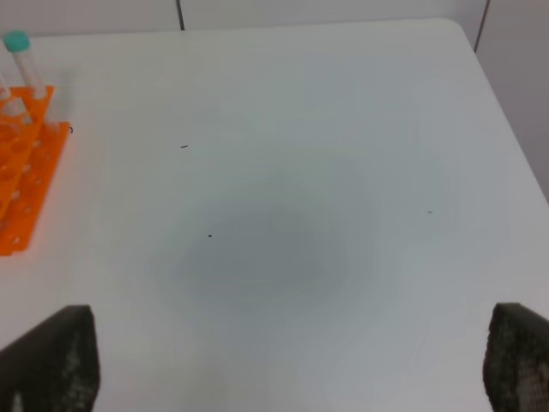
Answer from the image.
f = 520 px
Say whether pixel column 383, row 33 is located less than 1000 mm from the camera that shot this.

yep

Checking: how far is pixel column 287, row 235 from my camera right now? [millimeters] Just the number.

420

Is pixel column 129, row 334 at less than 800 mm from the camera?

yep

